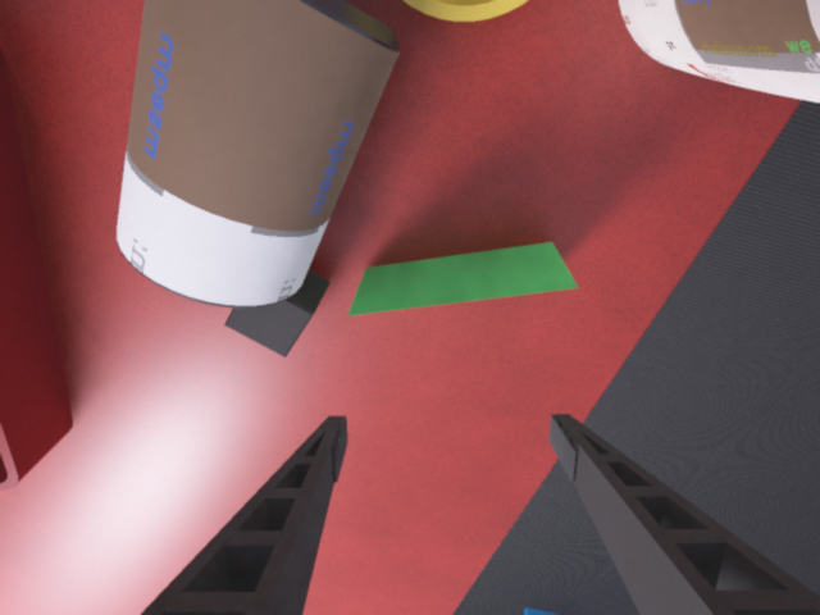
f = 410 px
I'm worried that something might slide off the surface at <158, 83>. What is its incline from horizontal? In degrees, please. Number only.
28
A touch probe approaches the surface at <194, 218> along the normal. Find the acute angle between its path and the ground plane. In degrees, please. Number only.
86
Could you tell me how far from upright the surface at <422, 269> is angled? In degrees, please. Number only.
0
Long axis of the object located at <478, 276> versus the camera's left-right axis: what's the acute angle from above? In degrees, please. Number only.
11
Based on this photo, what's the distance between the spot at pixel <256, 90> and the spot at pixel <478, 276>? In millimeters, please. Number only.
115
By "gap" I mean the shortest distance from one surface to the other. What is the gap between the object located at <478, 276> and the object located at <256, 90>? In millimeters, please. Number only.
24
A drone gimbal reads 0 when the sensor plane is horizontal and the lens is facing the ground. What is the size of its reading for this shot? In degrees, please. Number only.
32
